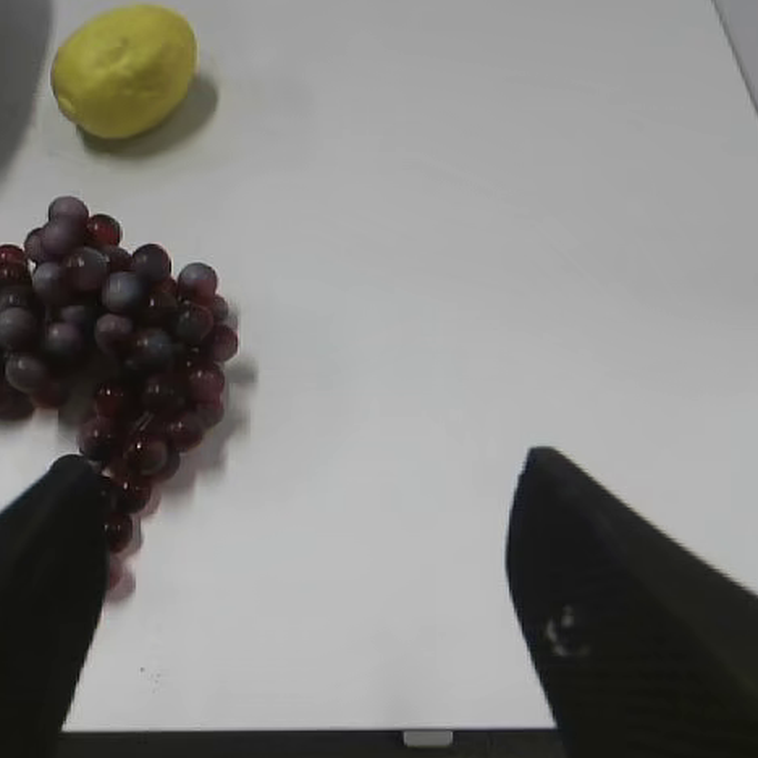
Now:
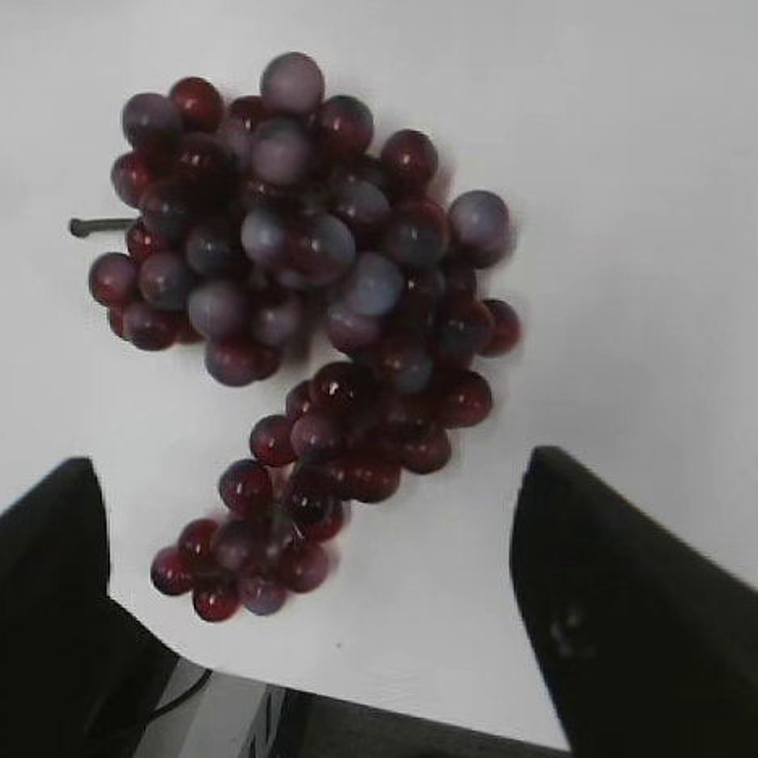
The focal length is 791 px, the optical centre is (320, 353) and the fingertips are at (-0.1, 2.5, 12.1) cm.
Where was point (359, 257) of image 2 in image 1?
[111, 272]
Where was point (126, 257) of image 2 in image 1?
out of view
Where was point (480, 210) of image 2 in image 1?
[197, 271]
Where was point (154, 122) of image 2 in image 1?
out of view
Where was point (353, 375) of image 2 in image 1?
[122, 381]
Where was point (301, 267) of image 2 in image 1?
[72, 285]
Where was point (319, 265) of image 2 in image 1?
[83, 275]
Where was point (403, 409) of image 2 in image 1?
[156, 382]
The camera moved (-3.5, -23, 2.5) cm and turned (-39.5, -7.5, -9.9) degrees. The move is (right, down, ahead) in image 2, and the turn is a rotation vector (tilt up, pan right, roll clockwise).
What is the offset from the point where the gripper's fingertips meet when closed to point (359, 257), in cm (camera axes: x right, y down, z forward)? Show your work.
Match in image 1: (111, 272)
Lens distortion: small
With the camera's turn undone = (111, 272) rotated by (39.5, 7.5, 9.9) degrees = (243, -478)
Disparity in y = -478 - 257 = -735 px
Pixels from centre = -478 - 353 = -831 px
Depth = (focal length * move down - pixels from centre * move ahead) / disparity = (791 * (-23) - (-831) * 2.5) / (-735) = (-18193 - (-2077.5)) / (-735) = -16115.5 / (-735) = 21.9 cm
Right of the camera = (x - centre x) * depth / focal length = (359 - 320) * 21.9 / 791 = 1.1 cm
Down from the camera = (y - centre y) * depth / focal length = (257 - 353) * 21.9 / 791 = -2.7 cm
Offset = (right, down, depth) - fingertips = (1.1, -2.7, 21.9) - (-0.1, 2.5, 12.1) = (1.2, -5.2, 9.8) cm
Between the fingers? no
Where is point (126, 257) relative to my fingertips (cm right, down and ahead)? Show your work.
Match in image 1: out of view, so can't triangulate
Depth by eye ~ 25.7 cm
Right of the camera = (x - centre x) * depth / focal length = (126 - 320) * 25.7 / 791 = -6.3 cm
Down from the camera = (y - centre y) * depth / focal length = (257 - 353) * 25.7 / 791 = -3.1 cm
Offset = (right, down, depth) - fingertips = (-6.3, -3.1, 25.7) - (-0.1, 2.5, 12.1) = (-6.2, -5.6, 13.6) cm
Between the fingers? no
